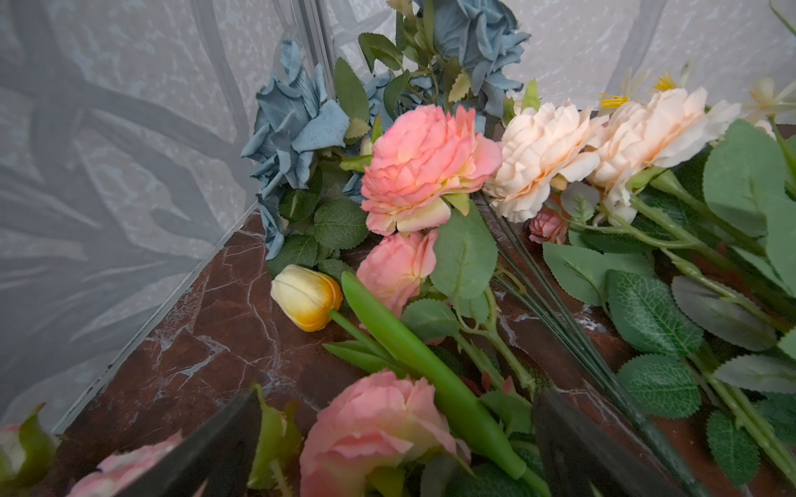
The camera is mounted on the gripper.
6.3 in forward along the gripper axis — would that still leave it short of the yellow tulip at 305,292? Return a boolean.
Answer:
False
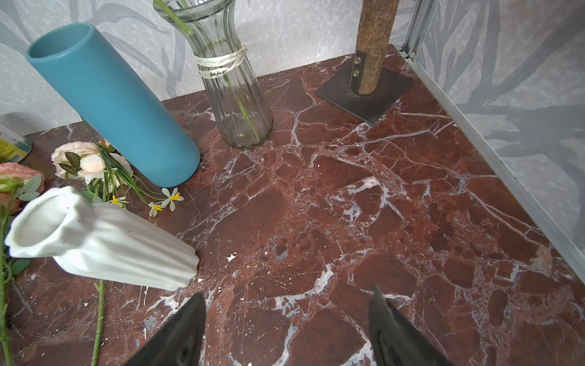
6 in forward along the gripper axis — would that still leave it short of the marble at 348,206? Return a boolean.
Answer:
True
